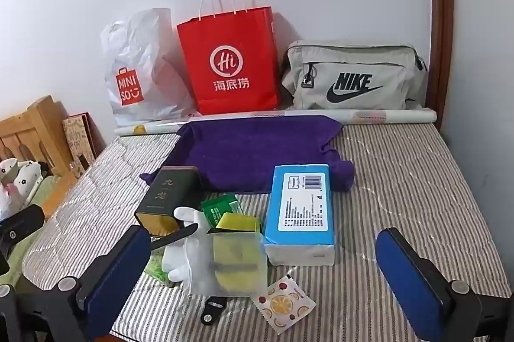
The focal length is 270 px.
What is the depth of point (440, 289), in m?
0.06
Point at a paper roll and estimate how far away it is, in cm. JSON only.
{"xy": [384, 117], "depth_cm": 58.9}
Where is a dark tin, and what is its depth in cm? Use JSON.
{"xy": [168, 199], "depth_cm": 39.5}
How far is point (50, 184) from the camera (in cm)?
95.7
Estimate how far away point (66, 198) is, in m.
0.52
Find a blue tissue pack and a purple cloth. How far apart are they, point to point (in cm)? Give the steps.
Blue tissue pack: pixel (302, 213), depth ≈ 34.8 cm
Purple cloth: pixel (254, 152), depth ≈ 57.0 cm
Gap in the image plane ≈ 10.8 cm
Depth gap = 57.0 − 34.8 = 22.2 cm
Total distance = √(gap in the image plane² + depth gap²) = √(10.8² + 22.2²) = 24.7 cm
